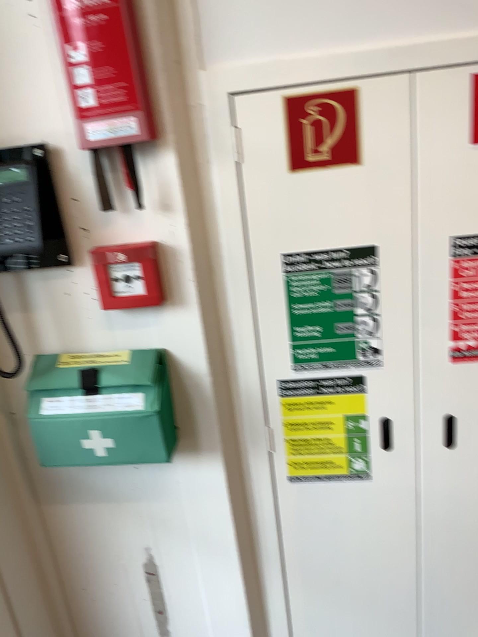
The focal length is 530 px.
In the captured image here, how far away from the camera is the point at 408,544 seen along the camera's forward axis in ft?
4.45

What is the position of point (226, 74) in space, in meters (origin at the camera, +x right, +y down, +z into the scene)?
(-0.02, -0.47, 1.04)

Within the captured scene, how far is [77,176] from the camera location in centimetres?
110

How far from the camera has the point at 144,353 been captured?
1185 mm

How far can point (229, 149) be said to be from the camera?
3.57ft

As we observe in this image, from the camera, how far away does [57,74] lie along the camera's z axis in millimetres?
1030

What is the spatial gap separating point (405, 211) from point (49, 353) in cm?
85

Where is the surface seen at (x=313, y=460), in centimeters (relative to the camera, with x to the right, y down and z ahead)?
(19, 37, 130)

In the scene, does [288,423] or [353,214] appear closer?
[353,214]

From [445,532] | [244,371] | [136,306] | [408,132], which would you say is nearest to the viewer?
[408,132]

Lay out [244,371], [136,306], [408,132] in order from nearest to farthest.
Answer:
[408,132]
[136,306]
[244,371]

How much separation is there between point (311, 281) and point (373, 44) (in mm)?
477

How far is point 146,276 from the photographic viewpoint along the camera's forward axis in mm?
1124

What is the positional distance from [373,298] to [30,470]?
37.3 inches

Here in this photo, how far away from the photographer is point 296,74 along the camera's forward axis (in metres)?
1.03

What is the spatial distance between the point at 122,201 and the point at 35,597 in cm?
106

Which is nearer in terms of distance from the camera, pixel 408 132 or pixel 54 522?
pixel 408 132

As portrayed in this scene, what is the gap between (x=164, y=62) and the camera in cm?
102

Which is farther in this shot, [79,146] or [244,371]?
[244,371]

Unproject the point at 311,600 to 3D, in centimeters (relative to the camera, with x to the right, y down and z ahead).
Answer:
(20, 78, 144)

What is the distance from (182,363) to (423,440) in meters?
0.60

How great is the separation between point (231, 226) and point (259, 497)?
27.6 inches

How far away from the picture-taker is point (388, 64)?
101 centimetres
